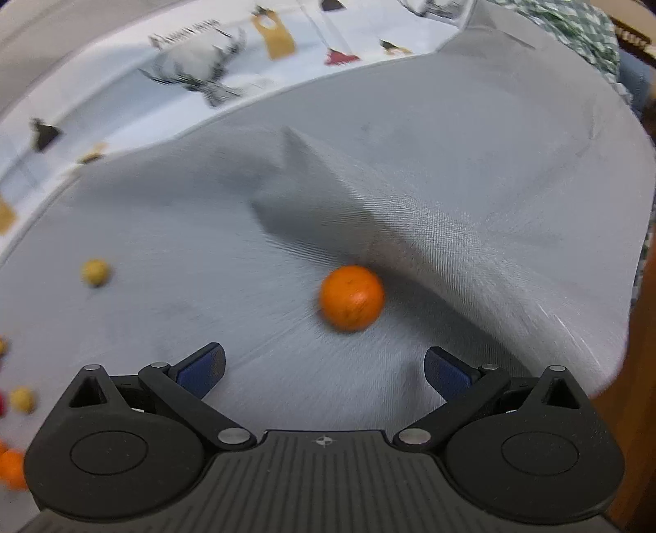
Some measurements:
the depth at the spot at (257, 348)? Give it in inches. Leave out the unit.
6.8
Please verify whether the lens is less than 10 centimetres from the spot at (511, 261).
no
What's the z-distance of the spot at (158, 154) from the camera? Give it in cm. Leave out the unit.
26.8
